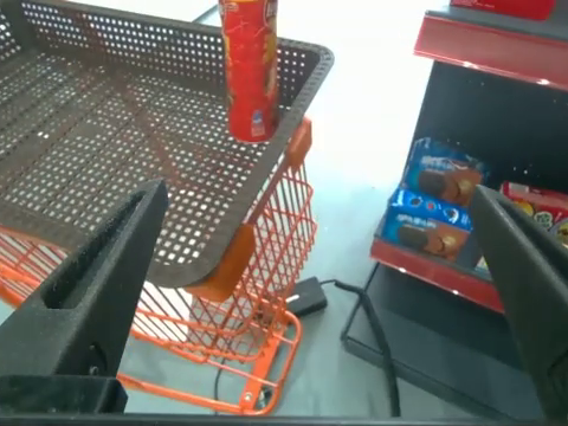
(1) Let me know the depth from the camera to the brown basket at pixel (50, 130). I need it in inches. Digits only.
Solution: 19.9
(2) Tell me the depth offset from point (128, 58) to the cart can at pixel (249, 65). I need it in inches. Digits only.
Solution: -7.3
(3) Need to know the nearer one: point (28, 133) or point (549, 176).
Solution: point (28, 133)
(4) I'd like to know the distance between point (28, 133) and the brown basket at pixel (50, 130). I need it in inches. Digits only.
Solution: 1.0
